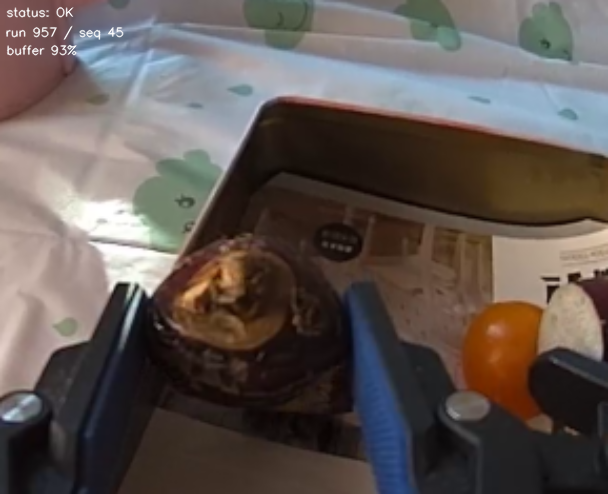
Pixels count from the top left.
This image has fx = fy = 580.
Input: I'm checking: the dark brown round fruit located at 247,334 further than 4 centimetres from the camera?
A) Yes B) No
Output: A
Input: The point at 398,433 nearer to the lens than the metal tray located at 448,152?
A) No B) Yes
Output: B
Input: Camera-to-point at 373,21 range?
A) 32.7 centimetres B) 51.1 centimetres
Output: A
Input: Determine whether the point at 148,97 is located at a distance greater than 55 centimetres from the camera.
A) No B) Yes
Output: A
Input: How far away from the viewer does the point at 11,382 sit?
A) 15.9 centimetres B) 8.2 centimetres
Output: A
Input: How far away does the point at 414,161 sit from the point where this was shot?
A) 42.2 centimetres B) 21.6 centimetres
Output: B
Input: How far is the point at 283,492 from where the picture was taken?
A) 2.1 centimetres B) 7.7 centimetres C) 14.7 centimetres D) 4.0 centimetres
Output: C
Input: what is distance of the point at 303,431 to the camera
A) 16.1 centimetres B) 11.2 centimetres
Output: A
